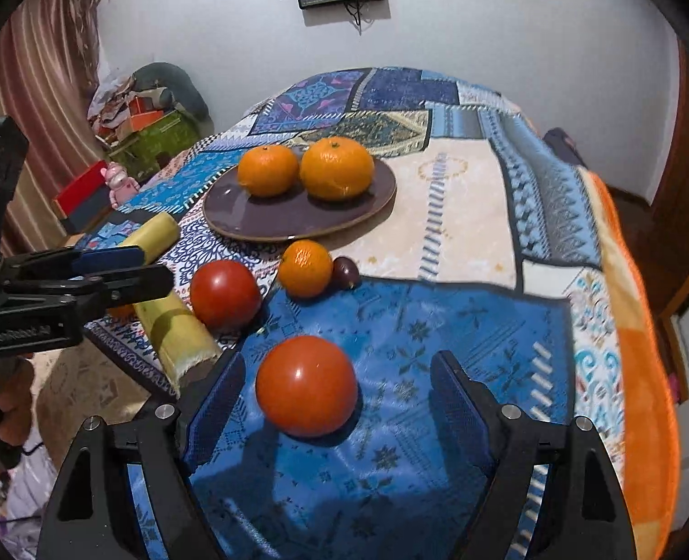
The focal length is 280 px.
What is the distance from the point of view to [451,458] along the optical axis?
10.8 centimetres

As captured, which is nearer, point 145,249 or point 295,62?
point 145,249

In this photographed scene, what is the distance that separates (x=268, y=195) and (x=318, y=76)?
51.8 centimetres

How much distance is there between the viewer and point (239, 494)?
99mm

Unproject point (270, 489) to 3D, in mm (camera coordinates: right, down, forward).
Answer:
(-34, 100, 103)

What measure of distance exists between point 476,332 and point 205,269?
171 mm

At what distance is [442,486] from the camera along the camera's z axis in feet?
0.325

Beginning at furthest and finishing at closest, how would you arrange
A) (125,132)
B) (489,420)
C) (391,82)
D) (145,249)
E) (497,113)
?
(125,132) > (391,82) > (497,113) > (145,249) > (489,420)

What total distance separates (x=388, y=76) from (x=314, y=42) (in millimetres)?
884

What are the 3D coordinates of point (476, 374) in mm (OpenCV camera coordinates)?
(73, 51, 136)

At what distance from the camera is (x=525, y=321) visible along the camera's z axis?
0.149 metres

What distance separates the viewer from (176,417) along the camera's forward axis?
6.4cm

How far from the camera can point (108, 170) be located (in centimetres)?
71.0

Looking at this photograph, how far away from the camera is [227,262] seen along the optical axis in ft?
0.552

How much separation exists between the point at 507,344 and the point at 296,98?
628mm

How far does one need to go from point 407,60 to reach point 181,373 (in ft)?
4.908

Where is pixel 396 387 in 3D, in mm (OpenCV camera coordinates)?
(28, 56, 138)

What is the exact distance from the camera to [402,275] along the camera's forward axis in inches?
7.55

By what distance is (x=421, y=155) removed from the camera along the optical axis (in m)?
0.306

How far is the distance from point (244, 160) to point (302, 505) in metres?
0.288

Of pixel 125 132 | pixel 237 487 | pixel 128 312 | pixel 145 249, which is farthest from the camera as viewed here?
pixel 125 132

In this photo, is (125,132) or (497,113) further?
(125,132)

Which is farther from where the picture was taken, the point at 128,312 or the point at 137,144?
the point at 137,144
